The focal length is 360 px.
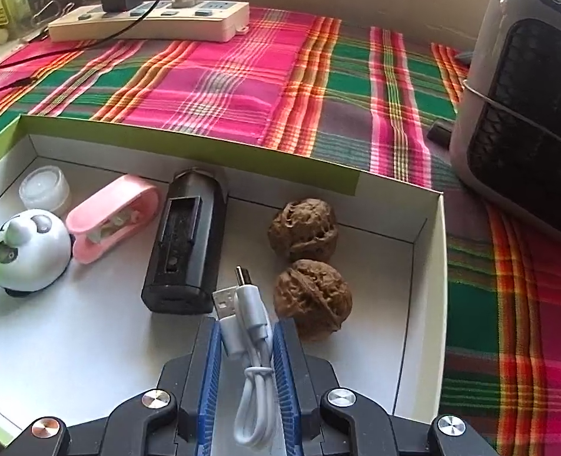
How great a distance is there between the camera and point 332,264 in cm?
15.8

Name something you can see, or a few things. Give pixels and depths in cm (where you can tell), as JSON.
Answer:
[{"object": "plaid cloth", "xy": [245, 78], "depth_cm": 26.9}, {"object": "white power strip", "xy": [151, 19], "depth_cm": 31.9}, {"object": "grey portable fan heater", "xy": [557, 114]}, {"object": "small clear round jar", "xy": [44, 190]}, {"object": "pink plastic clip", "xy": [113, 217], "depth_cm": 14.8}, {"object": "coiled white USB cable", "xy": [253, 373]}]

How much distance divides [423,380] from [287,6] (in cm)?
50.9

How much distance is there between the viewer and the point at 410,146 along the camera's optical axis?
0.221m

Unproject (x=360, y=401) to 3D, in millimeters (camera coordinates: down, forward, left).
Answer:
(41, 78, -20)

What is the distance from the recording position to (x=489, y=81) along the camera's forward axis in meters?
0.152

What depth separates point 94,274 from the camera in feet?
0.484

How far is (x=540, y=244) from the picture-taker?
0.180 metres

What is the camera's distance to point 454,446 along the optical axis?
6.0 cm

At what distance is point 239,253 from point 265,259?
1.2 cm

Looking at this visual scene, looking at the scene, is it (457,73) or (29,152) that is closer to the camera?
(29,152)

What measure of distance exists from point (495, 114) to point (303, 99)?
13.7 cm

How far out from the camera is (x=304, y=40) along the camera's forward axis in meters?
0.338

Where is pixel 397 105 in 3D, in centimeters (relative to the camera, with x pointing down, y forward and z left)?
(-9.5, 26.2, -9.2)

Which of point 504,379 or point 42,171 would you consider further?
point 42,171

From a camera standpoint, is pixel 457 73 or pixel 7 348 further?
pixel 457 73

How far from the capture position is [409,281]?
156mm

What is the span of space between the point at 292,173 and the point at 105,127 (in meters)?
0.100
